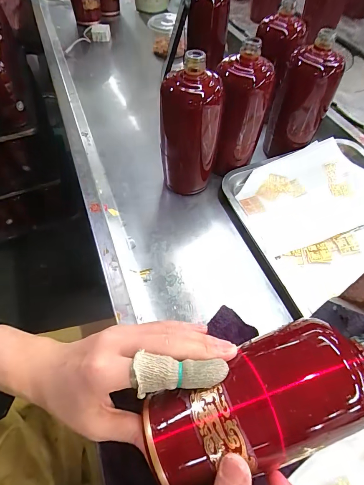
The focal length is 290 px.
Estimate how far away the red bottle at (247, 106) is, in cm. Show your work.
Opposite edges: (247, 38), (242, 166)
Physical span ≈ 18.9 cm
Span in pixels = sqrt((247 - 242)^2 + (166 - 38)^2) = 128 px
Distance from the camera = focal length * physical span / span in pixels = 290 * 18.9 / 128 = 42.8 cm
